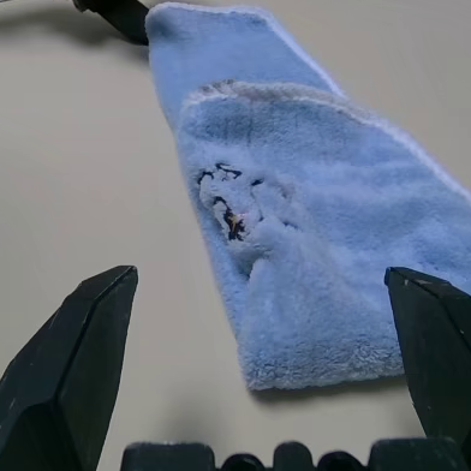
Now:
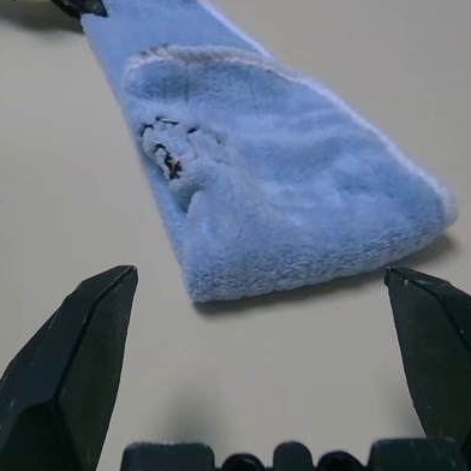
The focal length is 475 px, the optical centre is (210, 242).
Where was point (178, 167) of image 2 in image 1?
[240, 227]
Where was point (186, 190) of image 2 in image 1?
[248, 255]
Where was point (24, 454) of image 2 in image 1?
on the gripper
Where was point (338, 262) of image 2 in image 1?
hidden
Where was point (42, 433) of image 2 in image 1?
on the gripper
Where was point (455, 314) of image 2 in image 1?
on the gripper
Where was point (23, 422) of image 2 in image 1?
on the gripper
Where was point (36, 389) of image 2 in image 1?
on the gripper
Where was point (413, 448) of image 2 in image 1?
on the gripper
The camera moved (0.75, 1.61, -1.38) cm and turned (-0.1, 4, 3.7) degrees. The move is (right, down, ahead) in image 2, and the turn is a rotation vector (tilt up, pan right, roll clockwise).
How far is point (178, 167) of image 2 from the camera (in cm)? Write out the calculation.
In image 1: (240, 227)
Lens distortion: small
Without the rotation = (240, 227) rotated by (0.1, -4, -3.7) degrees = (206, 225)
Parallax in y = 225 − 167 = 58 px
Pixels from centre = 225 − 242 = -17 px
Depth = (focal length × move down − pixels from centre × move ahead) ÷ parallax = (475 × 1.61 − (-17) × (-1.38)) ÷ 58 = (764.75 − 23.46) ÷ 58 = 741.29 ÷ 58 = 12.8 cm
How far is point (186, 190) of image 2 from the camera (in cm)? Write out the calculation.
In image 1: (248, 255)
Lens distortion: small
Without the rotation = (248, 255) rotated by (0.1, -4, -3.7) degrees = (216, 253)
Parallax in y = 253 − 190 = 63 px
Pixels from centre = 253 − 242 = 11 px
Depth = (focal length × move down − pixels from centre × move ahead) ÷ parallax = (475 × 1.61 − 11 × (-1.38)) ÷ 63 = (764.75 − (-15.18)) ÷ 63 = 779.93 ÷ 63 = 12.4 cm
